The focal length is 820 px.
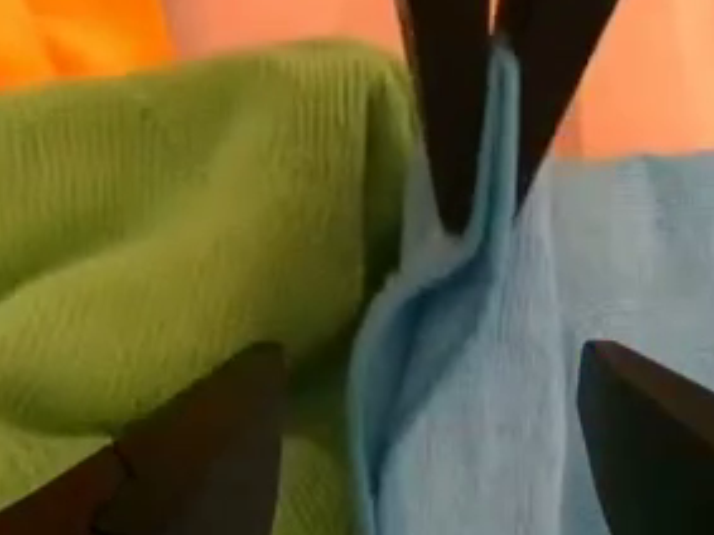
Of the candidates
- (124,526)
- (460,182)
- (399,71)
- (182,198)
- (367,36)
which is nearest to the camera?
(124,526)

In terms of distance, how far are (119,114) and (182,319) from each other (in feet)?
0.144

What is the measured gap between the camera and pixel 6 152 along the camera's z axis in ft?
0.469

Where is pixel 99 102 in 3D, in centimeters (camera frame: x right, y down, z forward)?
(-4.8, -3.1, 15.2)

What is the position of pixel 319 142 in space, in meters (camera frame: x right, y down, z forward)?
(-0.007, -0.024, 0.157)

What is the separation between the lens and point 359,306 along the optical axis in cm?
16.0

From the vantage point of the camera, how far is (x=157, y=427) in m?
0.078

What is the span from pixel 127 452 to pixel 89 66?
14.4 centimetres

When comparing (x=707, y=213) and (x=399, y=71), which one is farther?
(x=707, y=213)

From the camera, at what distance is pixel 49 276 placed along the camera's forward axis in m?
0.134

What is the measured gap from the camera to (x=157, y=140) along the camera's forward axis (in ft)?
0.507

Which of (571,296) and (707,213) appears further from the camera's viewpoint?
(707,213)

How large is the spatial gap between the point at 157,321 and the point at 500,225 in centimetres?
5.7

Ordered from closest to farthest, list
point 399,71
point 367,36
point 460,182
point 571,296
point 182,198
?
point 460,182
point 182,198
point 399,71
point 571,296
point 367,36

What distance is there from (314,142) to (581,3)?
0.060m

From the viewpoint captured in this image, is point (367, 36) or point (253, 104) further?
point (367, 36)

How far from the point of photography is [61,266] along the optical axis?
14.3 cm

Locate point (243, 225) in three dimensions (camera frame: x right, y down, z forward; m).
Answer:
(-0.020, -0.007, 0.143)

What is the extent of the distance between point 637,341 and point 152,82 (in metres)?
0.137

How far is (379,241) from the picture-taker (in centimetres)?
16.6

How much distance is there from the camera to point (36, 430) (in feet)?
0.399

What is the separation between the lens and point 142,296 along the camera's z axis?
133 millimetres
